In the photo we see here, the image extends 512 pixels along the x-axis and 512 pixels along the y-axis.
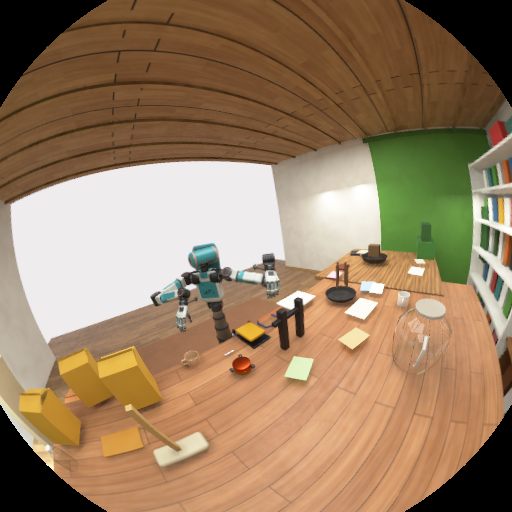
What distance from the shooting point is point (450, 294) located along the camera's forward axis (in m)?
0.922

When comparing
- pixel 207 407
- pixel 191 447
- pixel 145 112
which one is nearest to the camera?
pixel 191 447

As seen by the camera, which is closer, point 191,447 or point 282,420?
point 191,447

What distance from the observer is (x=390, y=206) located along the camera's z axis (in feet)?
8.410

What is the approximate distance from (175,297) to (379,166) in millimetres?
3723

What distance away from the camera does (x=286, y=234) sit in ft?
15.798

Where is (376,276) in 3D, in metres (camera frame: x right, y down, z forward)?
(1.381, 0.235, 1.713)

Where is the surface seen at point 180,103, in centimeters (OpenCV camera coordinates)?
(-78.7, -158.9, 125.6)

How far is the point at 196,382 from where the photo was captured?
32.02 inches

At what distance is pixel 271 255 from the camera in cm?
105.2

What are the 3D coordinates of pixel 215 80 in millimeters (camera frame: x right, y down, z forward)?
(-370, -1605, 1034)

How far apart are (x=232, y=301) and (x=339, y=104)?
387.0 centimetres

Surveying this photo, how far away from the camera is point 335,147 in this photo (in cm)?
302.9

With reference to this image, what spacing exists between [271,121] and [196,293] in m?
4.019

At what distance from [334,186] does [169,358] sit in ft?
14.152

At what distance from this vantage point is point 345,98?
1.361 metres

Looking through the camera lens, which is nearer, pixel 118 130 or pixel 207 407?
pixel 207 407

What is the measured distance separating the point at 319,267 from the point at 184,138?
3.967 m

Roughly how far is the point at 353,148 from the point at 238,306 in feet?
12.838

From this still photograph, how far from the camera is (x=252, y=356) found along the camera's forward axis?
100.9cm

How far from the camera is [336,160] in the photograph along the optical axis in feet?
10.259

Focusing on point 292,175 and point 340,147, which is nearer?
point 340,147

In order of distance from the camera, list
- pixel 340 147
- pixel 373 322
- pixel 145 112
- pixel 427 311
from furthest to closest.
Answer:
1. pixel 340 147
2. pixel 145 112
3. pixel 373 322
4. pixel 427 311
